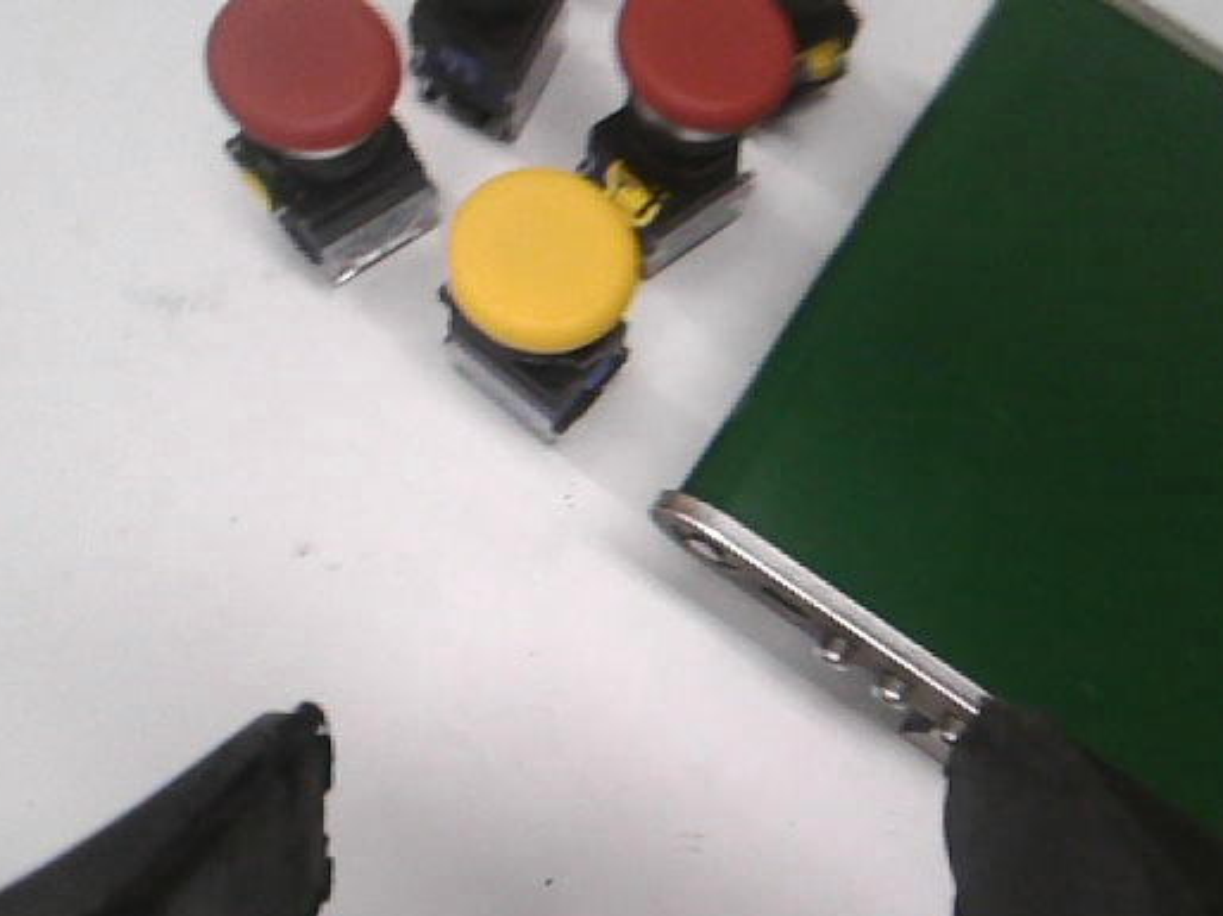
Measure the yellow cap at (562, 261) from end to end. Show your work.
Actual size ≈ 3.7 cm
Edge pixels: (450, 261), (638, 261)
Size in the image = 638 - 450 = 188 px
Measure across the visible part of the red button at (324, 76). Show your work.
Actual size ≈ 3.7 cm
Edge pixels: (210, 76), (400, 76)
Size in the image = 400 - 210 = 190 px
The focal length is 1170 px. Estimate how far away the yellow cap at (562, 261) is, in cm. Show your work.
Depth = focal length * actual size / size in the image = 1170 * 3.7 / 188 = 23.0 cm
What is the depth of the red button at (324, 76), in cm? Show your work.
Depth = focal length * actual size / size in the image = 1170 * 3.7 / 190 = 22.8 cm
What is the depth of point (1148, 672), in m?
0.236
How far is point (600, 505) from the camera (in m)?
0.300
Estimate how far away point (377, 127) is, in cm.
23.9
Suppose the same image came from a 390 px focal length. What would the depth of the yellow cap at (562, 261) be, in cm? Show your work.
Depth = focal length * actual size / size in the image = 390 * 3.7 / 188 = 7.7 cm
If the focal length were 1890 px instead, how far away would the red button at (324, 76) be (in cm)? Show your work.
Depth = focal length * actual size / size in the image = 1890 * 3.7 / 190 = 36.8 cm
